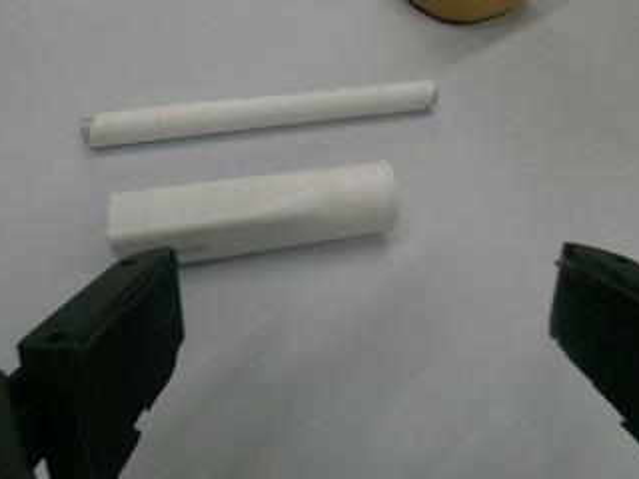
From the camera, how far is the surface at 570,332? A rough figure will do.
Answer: Maybe 9 centimetres.
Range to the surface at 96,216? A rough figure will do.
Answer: It's about 15 centimetres away.
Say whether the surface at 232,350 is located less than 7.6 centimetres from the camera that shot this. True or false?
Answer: False.
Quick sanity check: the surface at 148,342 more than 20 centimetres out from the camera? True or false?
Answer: False.
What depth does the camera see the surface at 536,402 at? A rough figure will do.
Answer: Maybe 12 centimetres.
